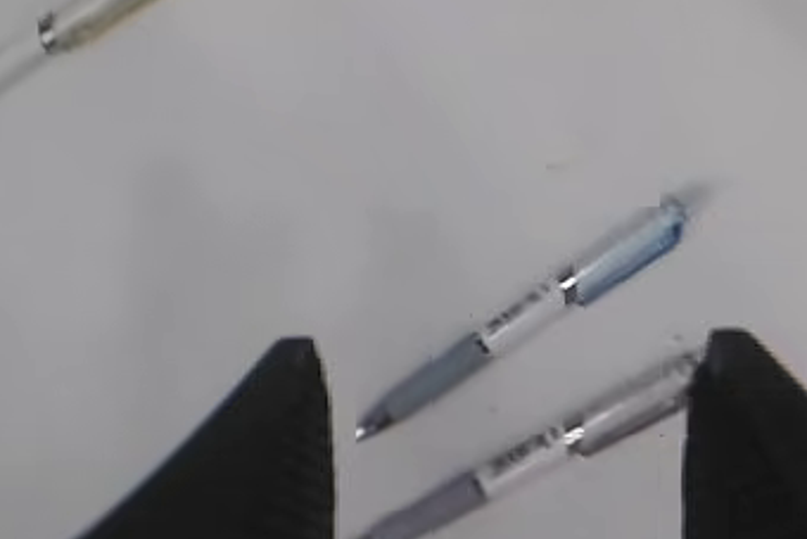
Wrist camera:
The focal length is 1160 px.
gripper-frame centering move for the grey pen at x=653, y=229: Right by 5.8 centimetres; down by 13.0 centimetres.
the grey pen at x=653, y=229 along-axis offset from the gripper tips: 25.6 centimetres.
